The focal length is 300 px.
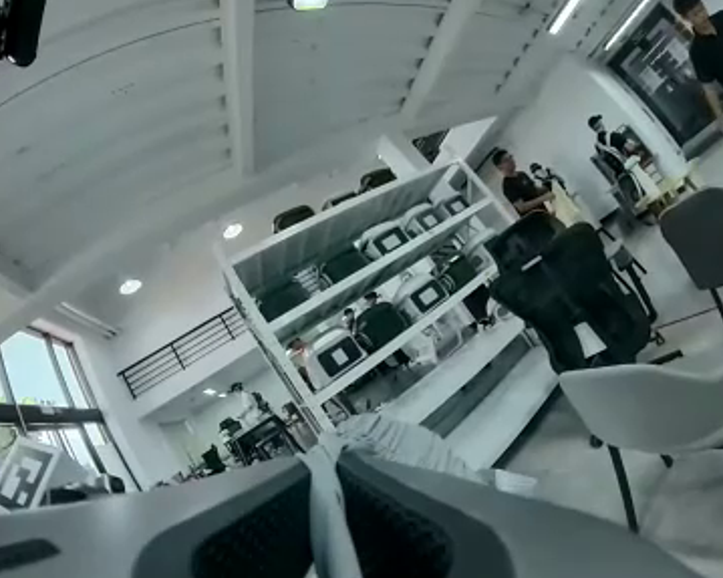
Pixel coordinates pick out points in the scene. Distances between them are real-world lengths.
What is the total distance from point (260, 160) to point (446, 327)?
219.4cm

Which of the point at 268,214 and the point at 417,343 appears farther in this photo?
the point at 268,214

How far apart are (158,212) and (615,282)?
2897 mm

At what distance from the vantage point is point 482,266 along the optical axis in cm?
225.2

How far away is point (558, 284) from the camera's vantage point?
3.903 ft

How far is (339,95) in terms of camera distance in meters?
2.481

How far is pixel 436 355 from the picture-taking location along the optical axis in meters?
2.522

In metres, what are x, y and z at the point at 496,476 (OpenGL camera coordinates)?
(0.598, -0.795, -1.132)

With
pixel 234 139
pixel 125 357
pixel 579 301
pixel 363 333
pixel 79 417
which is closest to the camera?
pixel 579 301

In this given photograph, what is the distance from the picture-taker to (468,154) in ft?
17.080

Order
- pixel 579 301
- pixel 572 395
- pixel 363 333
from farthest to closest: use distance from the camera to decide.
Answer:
pixel 363 333
pixel 579 301
pixel 572 395

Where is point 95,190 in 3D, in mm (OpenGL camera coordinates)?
(-1808, 717, -1609)

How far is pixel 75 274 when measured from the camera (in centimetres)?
172.7

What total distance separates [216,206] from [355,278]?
1442mm

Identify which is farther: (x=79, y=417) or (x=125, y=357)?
(x=125, y=357)

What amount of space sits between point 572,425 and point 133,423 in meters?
8.055

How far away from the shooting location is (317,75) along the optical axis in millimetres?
2141

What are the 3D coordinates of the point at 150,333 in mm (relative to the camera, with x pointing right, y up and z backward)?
(-5211, -1051, -6423)

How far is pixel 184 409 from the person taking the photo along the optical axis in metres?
6.430

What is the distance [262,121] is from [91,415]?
6724 millimetres

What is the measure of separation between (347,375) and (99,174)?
2060 millimetres

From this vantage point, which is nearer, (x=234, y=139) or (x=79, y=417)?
(x=234, y=139)

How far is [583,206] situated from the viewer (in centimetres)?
485.6
